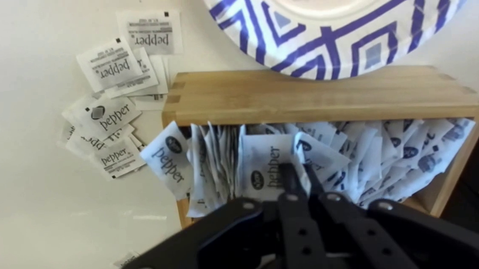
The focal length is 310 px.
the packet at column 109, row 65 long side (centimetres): 3.7
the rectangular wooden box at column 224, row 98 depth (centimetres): 17.5
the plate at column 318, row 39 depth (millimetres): 184
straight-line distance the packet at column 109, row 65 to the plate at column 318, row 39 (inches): 5.3
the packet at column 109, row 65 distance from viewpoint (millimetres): 207
